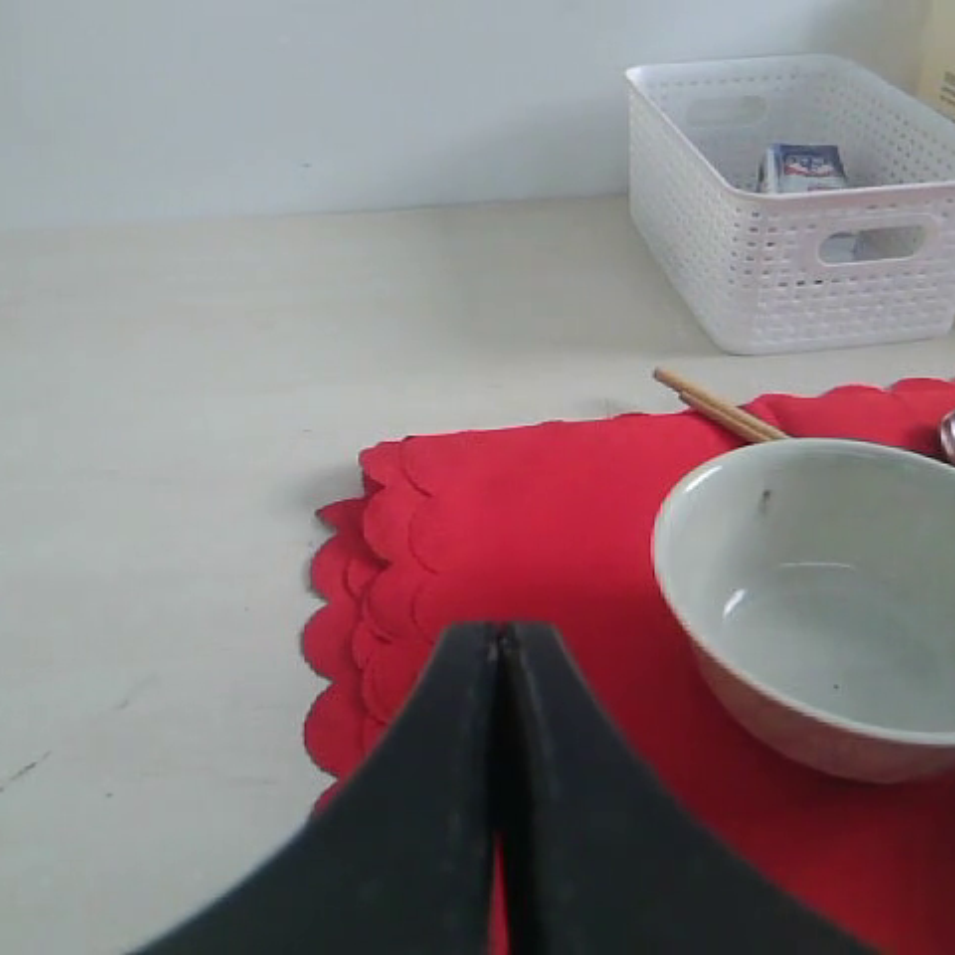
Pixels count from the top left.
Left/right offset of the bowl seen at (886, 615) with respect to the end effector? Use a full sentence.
To be in line with the bowl, the fingertips should slide 0.136 metres right.
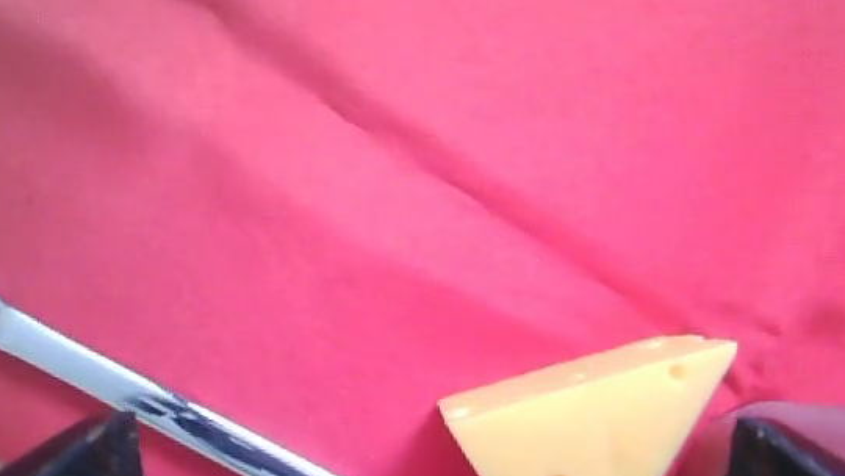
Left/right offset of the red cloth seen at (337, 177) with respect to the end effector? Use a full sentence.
To be in line with the red cloth, the fingertips should slide 0.027 metres left.
